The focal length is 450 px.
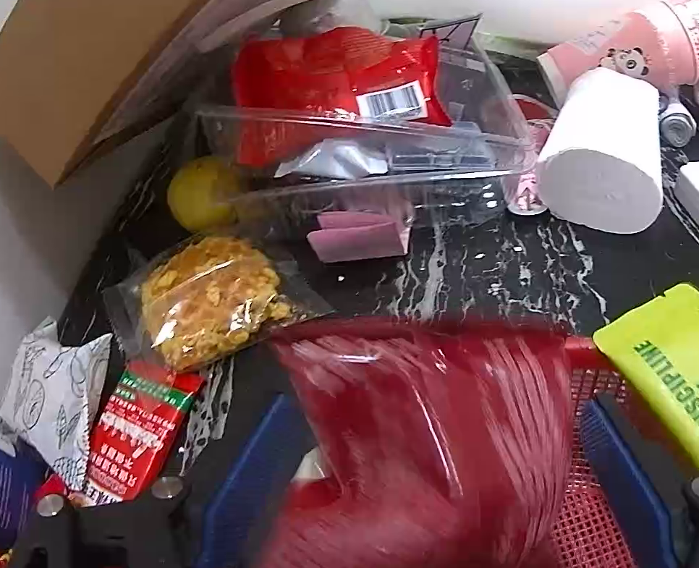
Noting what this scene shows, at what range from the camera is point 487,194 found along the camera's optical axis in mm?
264

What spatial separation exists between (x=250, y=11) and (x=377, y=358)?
227mm

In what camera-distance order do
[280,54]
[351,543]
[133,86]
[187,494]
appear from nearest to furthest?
[187,494], [351,543], [133,86], [280,54]

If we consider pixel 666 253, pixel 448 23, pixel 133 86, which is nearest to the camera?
pixel 133 86

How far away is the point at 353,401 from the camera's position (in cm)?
11.3

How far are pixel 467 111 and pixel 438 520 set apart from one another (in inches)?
9.83

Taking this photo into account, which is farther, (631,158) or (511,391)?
(631,158)

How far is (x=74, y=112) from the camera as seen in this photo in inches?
7.31

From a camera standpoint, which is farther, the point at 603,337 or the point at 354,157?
the point at 354,157

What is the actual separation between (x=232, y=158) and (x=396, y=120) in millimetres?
103

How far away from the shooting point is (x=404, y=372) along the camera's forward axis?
0.370ft

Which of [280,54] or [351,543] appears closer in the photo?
[351,543]

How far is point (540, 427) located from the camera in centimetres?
10.6

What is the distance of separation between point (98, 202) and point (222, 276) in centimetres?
21.8

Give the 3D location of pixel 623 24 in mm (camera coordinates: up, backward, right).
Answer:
(220, -270, 217)

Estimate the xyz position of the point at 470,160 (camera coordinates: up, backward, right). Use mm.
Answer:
(74, -252, 71)

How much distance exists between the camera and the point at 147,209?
0.36 metres

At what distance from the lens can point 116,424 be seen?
0.21m

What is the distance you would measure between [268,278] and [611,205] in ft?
0.69

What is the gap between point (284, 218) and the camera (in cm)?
27.1

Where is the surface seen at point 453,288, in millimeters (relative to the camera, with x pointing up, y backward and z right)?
(-3, -246, 59)

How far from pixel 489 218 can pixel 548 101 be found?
6.54 inches

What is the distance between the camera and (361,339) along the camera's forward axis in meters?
0.12
